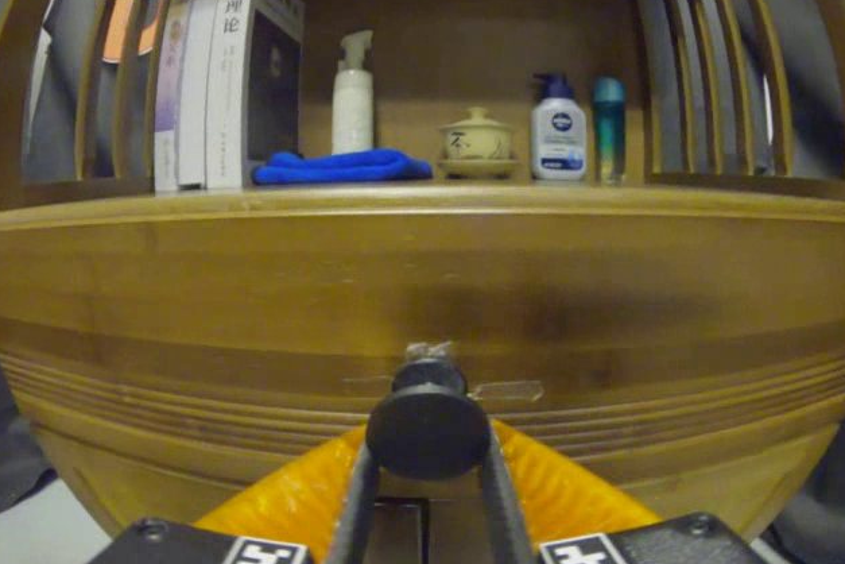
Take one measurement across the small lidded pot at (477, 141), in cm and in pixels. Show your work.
Physical size ≈ 7.0 cm
Opposite edges: (442, 143), (512, 143)
Size in the image = 512 − 442 = 70 px
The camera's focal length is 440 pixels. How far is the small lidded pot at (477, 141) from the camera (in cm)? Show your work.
Distance = focal length × physical size ÷ size in the image = 440 × 7.0 ÷ 70 = 44.0 cm
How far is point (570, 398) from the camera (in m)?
0.156
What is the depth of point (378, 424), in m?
0.117
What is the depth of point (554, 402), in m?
0.157
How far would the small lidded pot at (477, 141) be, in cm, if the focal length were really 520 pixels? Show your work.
Distance = focal length × physical size ÷ size in the image = 520 × 7.0 ÷ 70 = 52.0 cm
